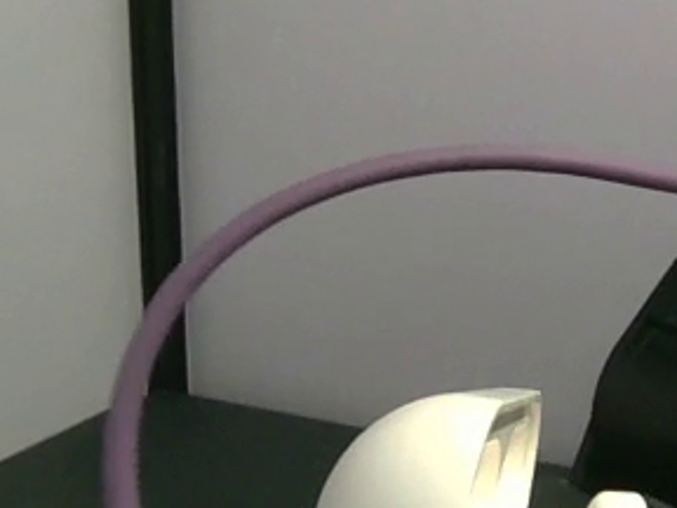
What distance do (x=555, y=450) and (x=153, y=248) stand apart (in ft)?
1.452

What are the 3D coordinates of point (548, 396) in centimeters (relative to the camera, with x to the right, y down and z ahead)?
(18.8, 12.8, 90.9)

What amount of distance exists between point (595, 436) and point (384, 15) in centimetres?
67.9

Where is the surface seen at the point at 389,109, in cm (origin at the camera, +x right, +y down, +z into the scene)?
(4.7, -13.0, 93.4)

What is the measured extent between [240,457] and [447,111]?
343mm

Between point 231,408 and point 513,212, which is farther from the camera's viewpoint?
point 231,408

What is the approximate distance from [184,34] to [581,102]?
0.406 meters

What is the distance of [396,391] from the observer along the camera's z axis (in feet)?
3.257

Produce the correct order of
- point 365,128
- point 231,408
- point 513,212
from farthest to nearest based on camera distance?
point 231,408
point 365,128
point 513,212

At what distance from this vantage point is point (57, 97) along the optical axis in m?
0.967

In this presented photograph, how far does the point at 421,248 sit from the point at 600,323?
180 millimetres

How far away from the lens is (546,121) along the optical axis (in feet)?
2.808

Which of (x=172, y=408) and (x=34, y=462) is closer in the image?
(x=34, y=462)

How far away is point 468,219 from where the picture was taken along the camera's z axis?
0.915 meters

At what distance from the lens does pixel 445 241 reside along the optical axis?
0.932 metres

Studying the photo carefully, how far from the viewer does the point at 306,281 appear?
3.351 feet

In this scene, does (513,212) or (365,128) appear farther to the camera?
(365,128)

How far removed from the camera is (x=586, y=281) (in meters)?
0.867

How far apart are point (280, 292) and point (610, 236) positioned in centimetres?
34.4

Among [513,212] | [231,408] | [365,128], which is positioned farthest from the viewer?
[231,408]

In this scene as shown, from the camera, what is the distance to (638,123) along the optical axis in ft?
2.667

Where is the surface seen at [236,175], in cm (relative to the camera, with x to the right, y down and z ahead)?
(-9.3, -7.7, 104.0)

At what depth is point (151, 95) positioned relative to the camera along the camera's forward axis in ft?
3.397
